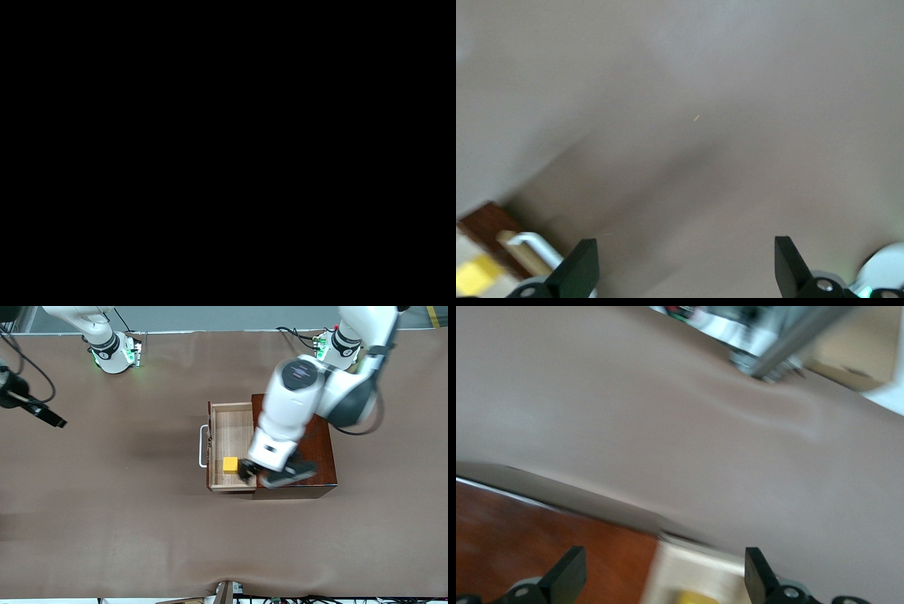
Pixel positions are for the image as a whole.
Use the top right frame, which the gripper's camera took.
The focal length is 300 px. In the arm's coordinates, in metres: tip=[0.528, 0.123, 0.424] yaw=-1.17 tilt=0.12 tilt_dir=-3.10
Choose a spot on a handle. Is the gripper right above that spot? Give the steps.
Handle: pixel (535, 243)
Going straight down, the gripper lands at: (707, 114)
Gap right in the picture ≈ -0.282 m
Gap up in the picture ≈ -0.188 m
Picture right, in the arm's axes = (cos(yaw), sin(yaw)) = (cos(-1.17), sin(-1.17)) = (0.390, -0.921)
Picture up, in the arm's axes = (-sin(yaw), cos(yaw)) = (0.921, 0.390)
Move = gap right × picture right + gap up × picture up = -0.282 × (0.390, -0.921) + (-0.188) × (0.921, 0.390) = (-0.283, 0.186) m
Goal = tip + move = (0.528, 0.123) + (-0.283, 0.186) = (0.245, 0.309) m
Length of the move = √((-0.283)² + 0.186²) = 0.339 m
Lined up (within 0.02 m)? 0.339 ≥ 0.02, so no
